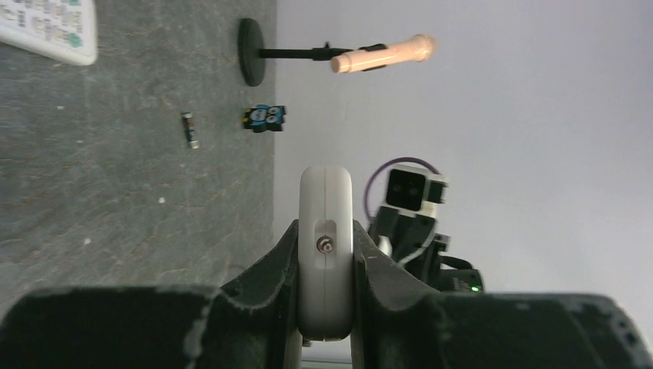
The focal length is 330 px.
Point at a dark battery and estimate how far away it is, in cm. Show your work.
Position in the image: (186, 117)
Opposite edges: (185, 112), (194, 148)
Span in pixels = √((194 - 185)² + (148 - 112)²) = 37 px
Physical span ≈ 4.3 cm
Distance from the camera = focal length · physical span / span in pixels = 330 · 4.3 / 37 = 38.4 cm
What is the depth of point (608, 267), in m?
0.80
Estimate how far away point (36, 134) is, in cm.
20.4
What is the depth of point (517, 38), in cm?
81.1
